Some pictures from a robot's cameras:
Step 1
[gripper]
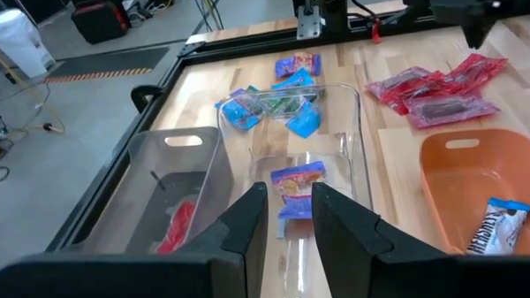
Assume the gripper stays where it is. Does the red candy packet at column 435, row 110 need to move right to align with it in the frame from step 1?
no

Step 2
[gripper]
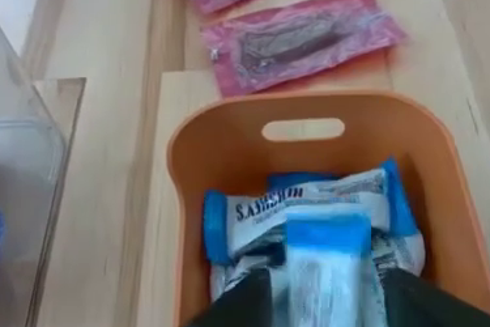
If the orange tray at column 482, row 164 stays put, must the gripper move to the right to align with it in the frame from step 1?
yes

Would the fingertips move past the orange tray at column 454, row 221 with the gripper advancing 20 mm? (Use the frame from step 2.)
no

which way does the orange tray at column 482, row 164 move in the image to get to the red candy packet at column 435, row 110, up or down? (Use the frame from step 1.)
up

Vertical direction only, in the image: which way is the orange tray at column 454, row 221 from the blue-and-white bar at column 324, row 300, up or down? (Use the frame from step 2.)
up

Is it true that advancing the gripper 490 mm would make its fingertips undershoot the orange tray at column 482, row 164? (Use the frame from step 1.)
no

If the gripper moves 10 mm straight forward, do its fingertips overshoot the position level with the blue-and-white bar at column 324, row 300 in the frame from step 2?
no

